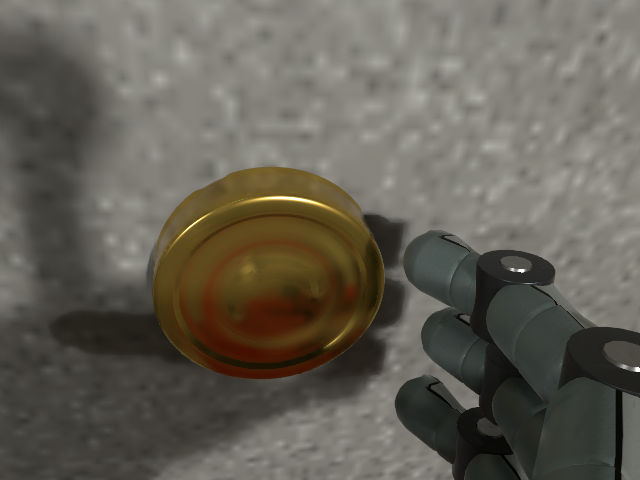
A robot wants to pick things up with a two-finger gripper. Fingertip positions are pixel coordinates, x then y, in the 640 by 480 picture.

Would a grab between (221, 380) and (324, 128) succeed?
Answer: Yes

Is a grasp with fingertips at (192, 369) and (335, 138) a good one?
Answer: Yes

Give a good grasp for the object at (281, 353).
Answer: [[114, 297], [414, 249]]

